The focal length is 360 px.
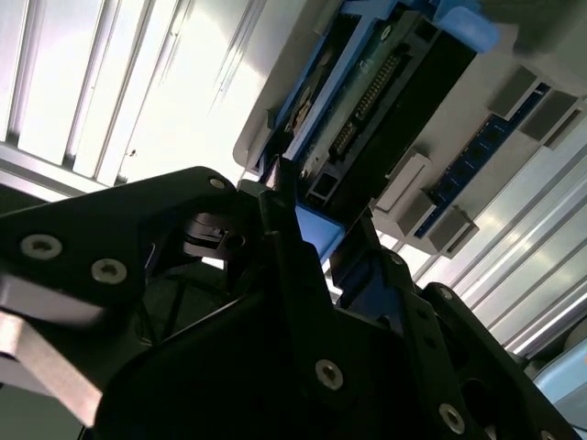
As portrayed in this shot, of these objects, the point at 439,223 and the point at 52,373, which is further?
the point at 439,223

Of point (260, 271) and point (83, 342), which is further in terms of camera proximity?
point (260, 271)

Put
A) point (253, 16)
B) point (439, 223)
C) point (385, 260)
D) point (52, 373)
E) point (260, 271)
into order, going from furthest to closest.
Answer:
point (439, 223), point (253, 16), point (385, 260), point (260, 271), point (52, 373)

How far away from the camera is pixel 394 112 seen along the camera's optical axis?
0.112 meters

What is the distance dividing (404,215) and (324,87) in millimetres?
179

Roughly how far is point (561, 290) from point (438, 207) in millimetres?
208

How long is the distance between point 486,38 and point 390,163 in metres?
0.043

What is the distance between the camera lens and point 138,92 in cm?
25.4

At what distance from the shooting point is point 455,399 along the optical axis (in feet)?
0.239

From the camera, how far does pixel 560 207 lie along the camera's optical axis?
1.048 ft

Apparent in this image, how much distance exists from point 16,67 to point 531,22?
294 mm

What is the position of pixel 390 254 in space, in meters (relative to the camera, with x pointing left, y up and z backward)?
(-0.034, -0.013, -0.125)

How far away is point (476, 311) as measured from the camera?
38.1 cm

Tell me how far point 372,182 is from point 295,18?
0.528 feet

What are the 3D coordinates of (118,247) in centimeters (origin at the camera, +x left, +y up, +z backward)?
(3.5, -0.6, -7.4)

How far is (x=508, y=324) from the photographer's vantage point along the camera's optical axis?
39.5 cm

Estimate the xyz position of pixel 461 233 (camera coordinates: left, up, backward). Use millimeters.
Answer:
(-139, -13, -297)

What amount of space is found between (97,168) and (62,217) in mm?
234

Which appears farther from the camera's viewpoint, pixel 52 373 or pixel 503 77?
pixel 503 77

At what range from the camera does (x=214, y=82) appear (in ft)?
0.830

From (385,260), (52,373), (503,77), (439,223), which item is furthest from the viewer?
(439,223)

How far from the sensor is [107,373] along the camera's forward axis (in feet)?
0.204

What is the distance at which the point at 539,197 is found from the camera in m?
0.314
